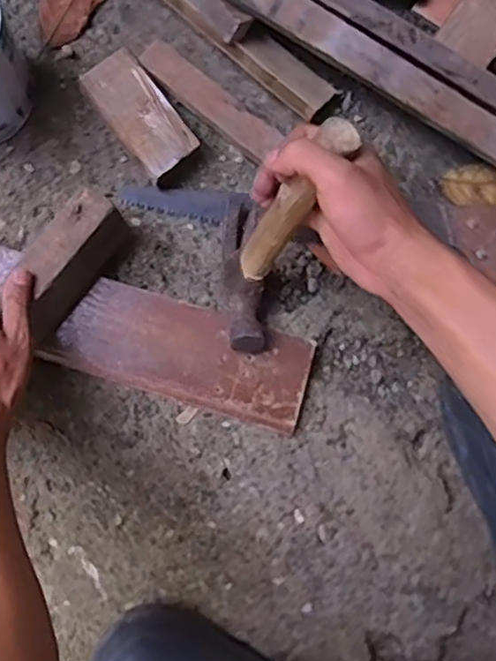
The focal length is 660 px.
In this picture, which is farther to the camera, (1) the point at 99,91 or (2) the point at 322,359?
(2) the point at 322,359

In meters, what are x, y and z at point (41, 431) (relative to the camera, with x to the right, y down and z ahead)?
(-0.181, 0.087, 0.567)

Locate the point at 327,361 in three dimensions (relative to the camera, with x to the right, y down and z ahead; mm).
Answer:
(69, 25, 619)

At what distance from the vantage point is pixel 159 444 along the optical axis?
0.583m

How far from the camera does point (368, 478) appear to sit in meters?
0.606

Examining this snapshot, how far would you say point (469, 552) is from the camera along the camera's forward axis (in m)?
0.613

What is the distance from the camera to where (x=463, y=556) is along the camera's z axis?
613 millimetres

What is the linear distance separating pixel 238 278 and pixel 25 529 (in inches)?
11.11

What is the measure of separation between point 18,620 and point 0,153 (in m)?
0.419

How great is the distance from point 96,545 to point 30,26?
18.96 inches

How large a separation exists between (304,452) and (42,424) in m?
0.230

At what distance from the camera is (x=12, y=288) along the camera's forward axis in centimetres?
48.8

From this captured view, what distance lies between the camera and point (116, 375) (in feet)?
1.879

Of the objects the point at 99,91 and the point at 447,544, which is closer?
the point at 99,91

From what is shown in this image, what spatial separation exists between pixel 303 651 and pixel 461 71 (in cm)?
49.8

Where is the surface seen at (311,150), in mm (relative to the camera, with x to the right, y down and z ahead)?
(37, -110, 397)

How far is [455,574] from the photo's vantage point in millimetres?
610

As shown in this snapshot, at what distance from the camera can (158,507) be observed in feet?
1.903

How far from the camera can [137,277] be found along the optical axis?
1.941 ft

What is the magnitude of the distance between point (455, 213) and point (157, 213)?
0.880ft
